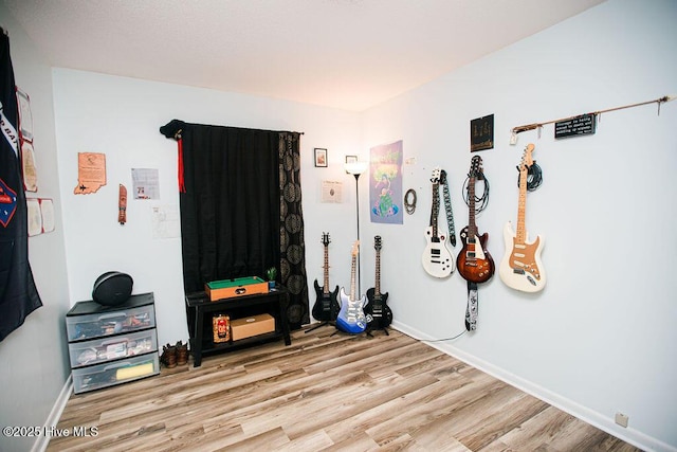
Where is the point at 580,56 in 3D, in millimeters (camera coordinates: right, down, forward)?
(1414, -990, 1860)

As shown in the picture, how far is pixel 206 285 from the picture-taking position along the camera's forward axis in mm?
2834

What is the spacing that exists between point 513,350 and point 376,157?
2.23m

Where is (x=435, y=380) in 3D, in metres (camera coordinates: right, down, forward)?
(0.72, 1.15, 2.36)

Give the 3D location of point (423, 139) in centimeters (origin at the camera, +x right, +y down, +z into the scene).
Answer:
(78, -80, 292)

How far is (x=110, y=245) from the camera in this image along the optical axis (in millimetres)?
2596

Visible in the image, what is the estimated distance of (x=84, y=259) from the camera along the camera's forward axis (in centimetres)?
251

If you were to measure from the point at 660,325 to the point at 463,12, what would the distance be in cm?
197

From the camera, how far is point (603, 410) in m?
1.84

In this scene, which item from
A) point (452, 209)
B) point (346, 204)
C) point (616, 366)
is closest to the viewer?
point (616, 366)

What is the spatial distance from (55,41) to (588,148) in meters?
3.33

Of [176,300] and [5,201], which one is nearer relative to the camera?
[5,201]

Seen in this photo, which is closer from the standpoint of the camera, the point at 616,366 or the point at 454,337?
the point at 616,366

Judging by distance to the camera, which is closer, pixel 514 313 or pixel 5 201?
pixel 5 201

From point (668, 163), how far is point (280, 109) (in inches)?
115

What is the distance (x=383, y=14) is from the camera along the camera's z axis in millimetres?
1807

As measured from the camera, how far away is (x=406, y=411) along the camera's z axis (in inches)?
79.5

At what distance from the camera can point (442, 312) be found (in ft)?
9.30

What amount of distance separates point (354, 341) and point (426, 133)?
6.74 feet

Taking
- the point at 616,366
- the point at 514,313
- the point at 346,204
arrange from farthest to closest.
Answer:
the point at 346,204 > the point at 514,313 > the point at 616,366

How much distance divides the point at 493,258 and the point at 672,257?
3.12ft

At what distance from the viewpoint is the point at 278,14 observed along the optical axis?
1784 millimetres

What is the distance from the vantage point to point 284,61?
93.9 inches
